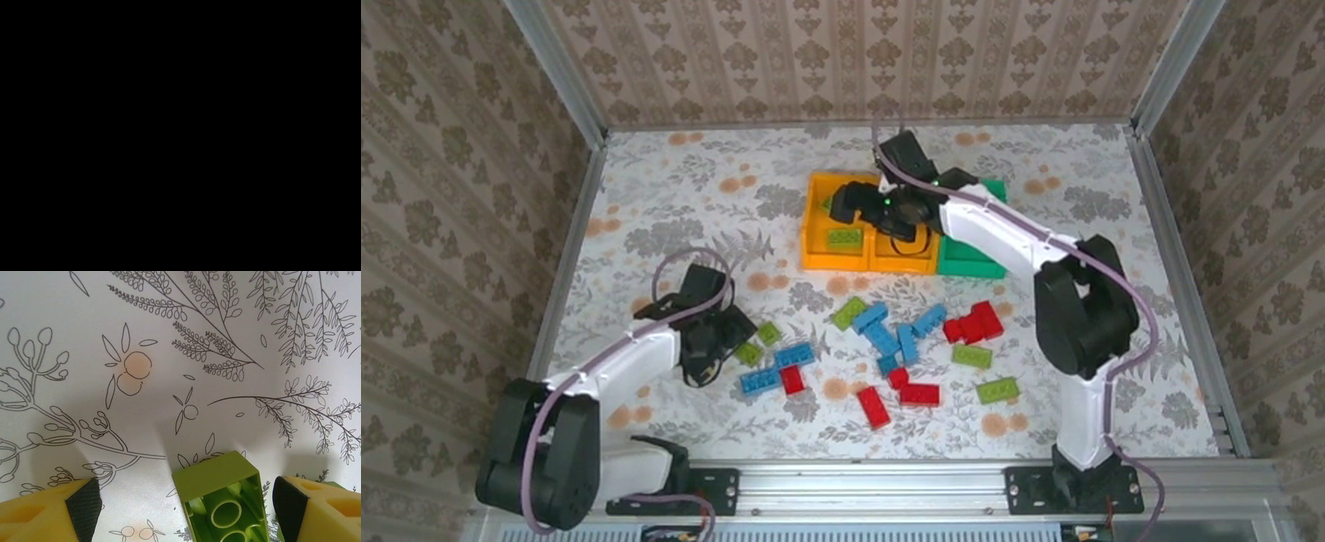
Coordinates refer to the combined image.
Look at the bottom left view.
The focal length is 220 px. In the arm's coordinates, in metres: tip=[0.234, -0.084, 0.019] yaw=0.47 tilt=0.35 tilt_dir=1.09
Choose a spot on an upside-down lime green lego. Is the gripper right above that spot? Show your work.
Upside-down lime green lego: at (222, 497)
Where the gripper would land: (186, 487)
Error right in the picture ~ 0.012 m
Error up in the picture ~ -0.001 m
Picture right, in the arm's axes = (cos(yaw), sin(yaw)) = (cos(0.47), sin(0.47)) = (0.892, 0.453)
Picture up, in the arm's axes = (-sin(yaw), cos(yaw)) = (-0.453, 0.892)
Move = error right * picture right + error up * picture up = 0.012 * (0.892, 0.453) + (-0.001) * (-0.453, 0.892) = (0.011, 0.005) m
Target = tip + move = (0.234, -0.084) + (0.011, 0.005) = (0.245, -0.079) m
Distance to move = sqrt(0.011**2 + 0.005**2) = 0.012 m
Lined up (within 0.02 m)? 0.012 < 0.02, so yes
